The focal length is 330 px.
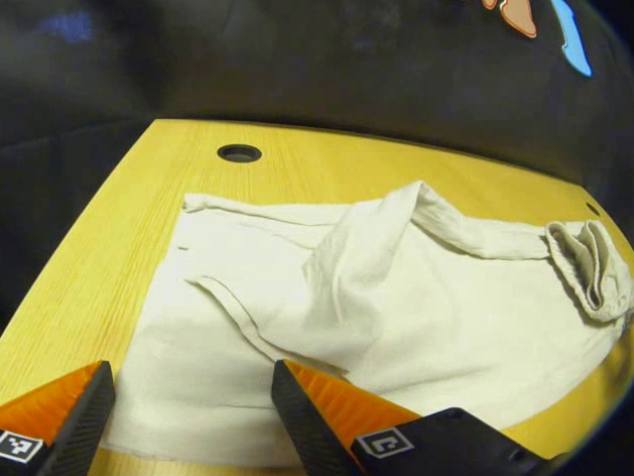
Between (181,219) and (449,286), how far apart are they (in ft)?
0.703

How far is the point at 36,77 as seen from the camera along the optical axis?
254 millimetres

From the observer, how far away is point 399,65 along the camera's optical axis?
1.395ft

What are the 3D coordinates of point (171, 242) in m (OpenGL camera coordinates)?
(-0.100, -0.004, -0.206)

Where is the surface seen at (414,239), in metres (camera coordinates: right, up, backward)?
(0.085, -0.002, -0.268)

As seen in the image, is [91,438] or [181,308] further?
[181,308]

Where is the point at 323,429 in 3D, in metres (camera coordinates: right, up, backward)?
(0.009, -0.072, -0.093)

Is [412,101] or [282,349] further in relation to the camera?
[412,101]

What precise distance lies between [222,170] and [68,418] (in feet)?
0.965

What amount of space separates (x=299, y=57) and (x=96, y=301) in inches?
16.60

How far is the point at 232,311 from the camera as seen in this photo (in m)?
0.169

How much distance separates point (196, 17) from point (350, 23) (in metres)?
0.211

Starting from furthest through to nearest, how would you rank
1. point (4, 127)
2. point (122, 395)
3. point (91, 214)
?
point (4, 127) → point (91, 214) → point (122, 395)

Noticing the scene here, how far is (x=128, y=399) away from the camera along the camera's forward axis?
0.113 meters

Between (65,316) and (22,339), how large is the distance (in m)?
0.031

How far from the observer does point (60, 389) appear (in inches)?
3.21

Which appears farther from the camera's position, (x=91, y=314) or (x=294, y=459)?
(x=91, y=314)

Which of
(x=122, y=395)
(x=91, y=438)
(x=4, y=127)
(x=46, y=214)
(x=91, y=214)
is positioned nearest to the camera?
(x=91, y=438)

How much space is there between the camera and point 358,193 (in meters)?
0.338

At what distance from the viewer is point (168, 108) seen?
0.396 metres

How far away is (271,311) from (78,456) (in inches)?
5.15

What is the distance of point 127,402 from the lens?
0.112m

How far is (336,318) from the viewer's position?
0.174m
